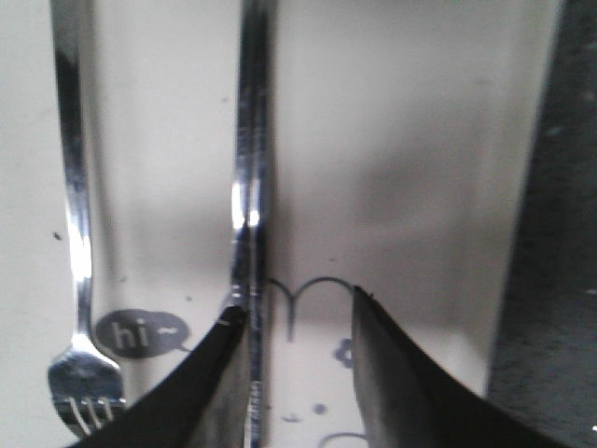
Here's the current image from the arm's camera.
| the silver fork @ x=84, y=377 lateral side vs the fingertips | left |
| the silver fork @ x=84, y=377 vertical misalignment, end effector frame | 2.9 centimeters down |
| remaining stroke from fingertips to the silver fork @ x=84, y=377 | 2.0 centimeters |
